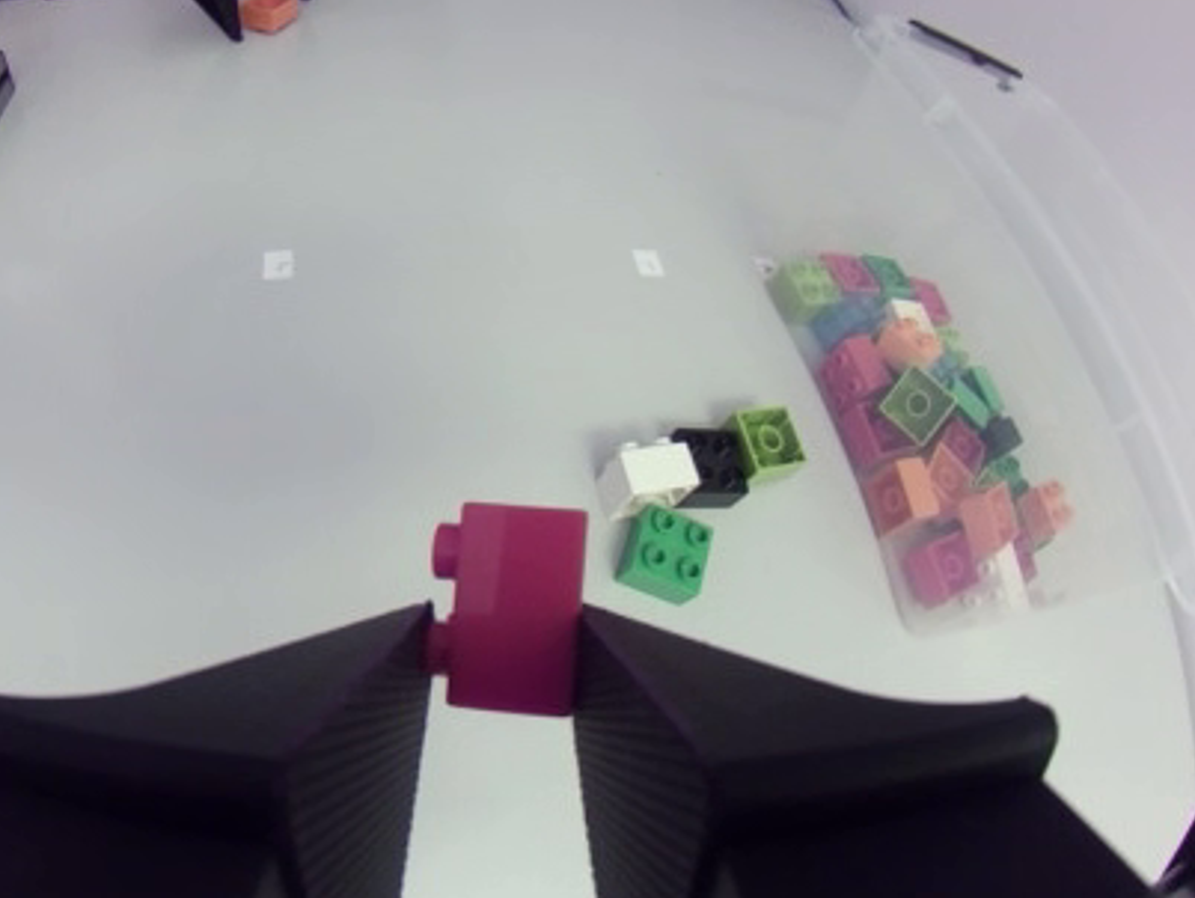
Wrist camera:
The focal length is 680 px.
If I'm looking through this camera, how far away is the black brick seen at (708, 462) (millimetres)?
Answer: The camera is separated from the black brick seen at (708, 462) by 291 mm.
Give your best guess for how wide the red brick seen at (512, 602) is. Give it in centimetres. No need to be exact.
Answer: The width of the red brick seen at (512, 602) is 2 cm.
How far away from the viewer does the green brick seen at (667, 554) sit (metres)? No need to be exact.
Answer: In this image, the depth of the green brick seen at (667, 554) is roughly 0.26 m.
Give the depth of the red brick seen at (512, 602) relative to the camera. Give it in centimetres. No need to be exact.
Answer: Seen from the camera, the red brick seen at (512, 602) lies at a depth of 10 cm.
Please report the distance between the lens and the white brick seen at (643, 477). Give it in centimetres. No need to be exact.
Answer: Seen from the camera, the white brick seen at (643, 477) lies at a depth of 27 cm.
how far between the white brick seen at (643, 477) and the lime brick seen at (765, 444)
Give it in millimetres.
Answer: A string stretched from the white brick seen at (643, 477) to the lime brick seen at (765, 444) would measure 83 mm.
